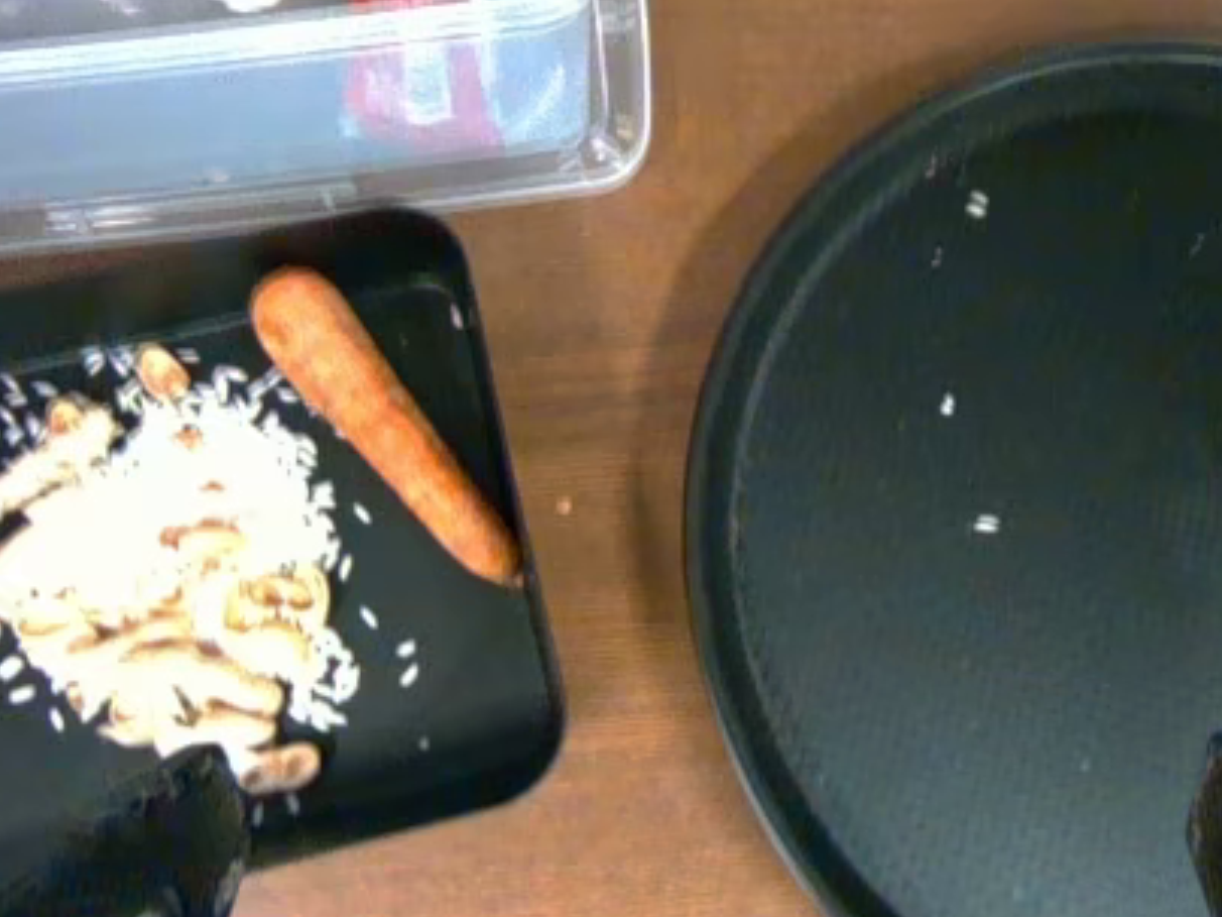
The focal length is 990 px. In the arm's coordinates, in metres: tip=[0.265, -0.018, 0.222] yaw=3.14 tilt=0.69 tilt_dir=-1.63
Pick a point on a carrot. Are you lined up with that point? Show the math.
Carrot: at (316, 337)
Where the gripper would land if it went straight down: (692, 708)
Gap right in the image: about -0.120 m
Gap up in the image: about 0.113 m
Image right, in the arm's axes = (cos(yaw), sin(yaw)) = (cos(3.14), sin(3.14)) = (-1.000, 0.002)
Image up, in the arm's axes = (-sin(yaw), cos(yaw)) = (-0.002, -1.000)
Move = gap right * image right + gap up * image up = -0.120 * (-1.000, 0.002) + 0.113 * (-0.002, -1.000) = (0.120, -0.113) m
New position = tip + move = (0.265, -0.018) + (0.120, -0.113) = (0.385, -0.131) m
Distance to move = sqrt(0.120^2 + (-0.113)^2) = 0.165 m
Lined up (within 0.02 m)? 0.165 >= 0.02, so no
